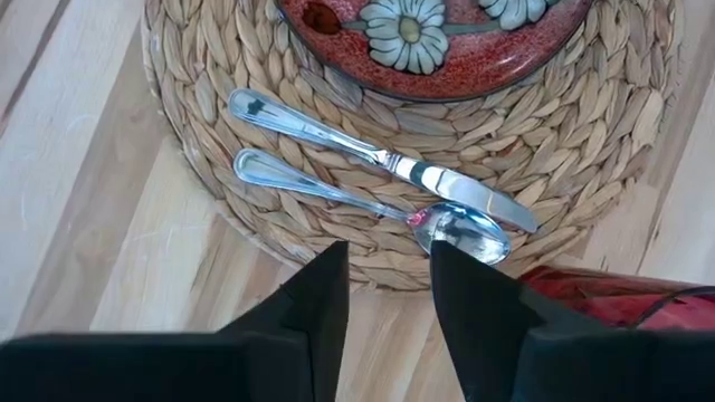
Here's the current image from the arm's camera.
If the silver knife at pixel column 254, row 107 were turned to face toward the spoon at pixel column 448, row 221, which way would it face in the image, left or right?
right
To stop the spoon at pixel column 448, row 221 from being pushed sideways into the silver knife at pixel column 254, row 107, which side of the spoon at pixel column 448, row 221 should a stopper go on, right or left, as the camera sees it?
left
